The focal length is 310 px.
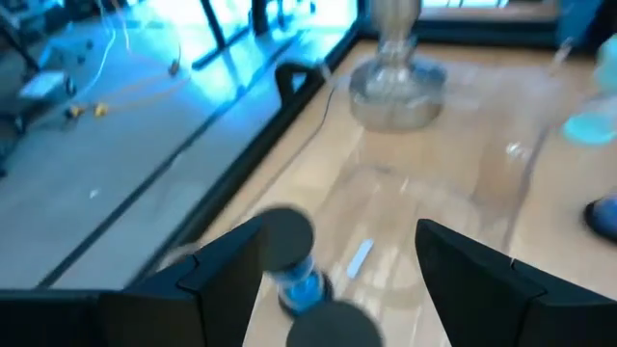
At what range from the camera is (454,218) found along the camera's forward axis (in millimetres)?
293

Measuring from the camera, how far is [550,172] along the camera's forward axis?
30.9 centimetres

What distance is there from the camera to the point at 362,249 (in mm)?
288

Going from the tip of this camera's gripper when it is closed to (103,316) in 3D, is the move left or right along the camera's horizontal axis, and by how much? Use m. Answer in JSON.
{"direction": "left", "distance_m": 0.034}

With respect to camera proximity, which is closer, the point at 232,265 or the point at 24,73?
the point at 232,265

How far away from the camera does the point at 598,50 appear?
416 millimetres

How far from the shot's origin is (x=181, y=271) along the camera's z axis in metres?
0.07

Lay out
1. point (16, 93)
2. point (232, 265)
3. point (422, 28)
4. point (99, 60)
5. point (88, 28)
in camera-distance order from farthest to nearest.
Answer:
point (88, 28), point (99, 60), point (16, 93), point (422, 28), point (232, 265)

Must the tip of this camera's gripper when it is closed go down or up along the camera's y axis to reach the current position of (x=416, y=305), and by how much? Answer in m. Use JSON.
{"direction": "down", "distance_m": 0.083}

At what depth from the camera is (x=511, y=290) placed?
6.2 centimetres

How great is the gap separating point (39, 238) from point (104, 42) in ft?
8.70

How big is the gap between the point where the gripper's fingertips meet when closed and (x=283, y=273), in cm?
8.7

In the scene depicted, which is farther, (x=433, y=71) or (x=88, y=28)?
(x=88, y=28)

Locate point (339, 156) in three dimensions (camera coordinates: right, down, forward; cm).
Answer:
(3.4, -2.4, 37.7)

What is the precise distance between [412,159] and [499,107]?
5.60 inches

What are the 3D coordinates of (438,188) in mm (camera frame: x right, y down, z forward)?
(130, 12, 320)

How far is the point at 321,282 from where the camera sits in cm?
26.2

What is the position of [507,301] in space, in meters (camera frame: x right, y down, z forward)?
(0.040, 0.025, 0.063)

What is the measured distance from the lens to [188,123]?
2056 millimetres

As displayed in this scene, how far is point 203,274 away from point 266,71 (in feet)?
8.08

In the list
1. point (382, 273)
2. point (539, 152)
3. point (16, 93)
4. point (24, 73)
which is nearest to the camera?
point (382, 273)

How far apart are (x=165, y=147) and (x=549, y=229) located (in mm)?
1994

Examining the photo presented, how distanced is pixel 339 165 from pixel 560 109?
10.60 inches

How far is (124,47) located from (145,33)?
0.32 meters

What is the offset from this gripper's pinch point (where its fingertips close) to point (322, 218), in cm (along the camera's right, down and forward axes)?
(0.1, 2.3, 21.1)

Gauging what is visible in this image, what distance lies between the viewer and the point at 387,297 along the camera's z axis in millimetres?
255

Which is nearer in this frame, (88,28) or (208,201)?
(208,201)
